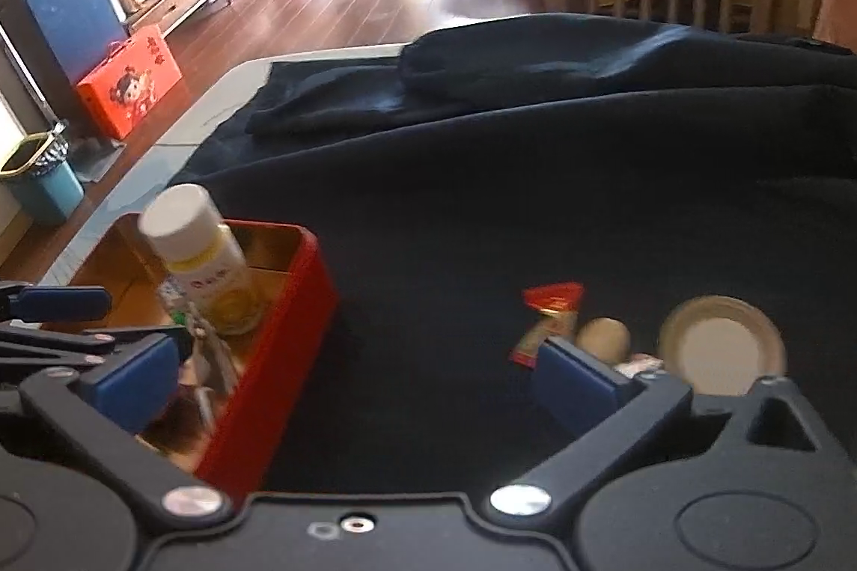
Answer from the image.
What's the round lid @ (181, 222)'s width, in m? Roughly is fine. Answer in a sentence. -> To fit around the round lid @ (181, 222), the fingers should spread 0.04 m.
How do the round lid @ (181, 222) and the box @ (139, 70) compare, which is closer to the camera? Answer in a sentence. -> Checking the round lid @ (181, 222) against the box @ (139, 70), the one with less depth is the round lid.
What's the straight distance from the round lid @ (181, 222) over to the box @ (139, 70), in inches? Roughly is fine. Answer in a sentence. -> The distance from the round lid @ (181, 222) to the box @ (139, 70) is 87 in.
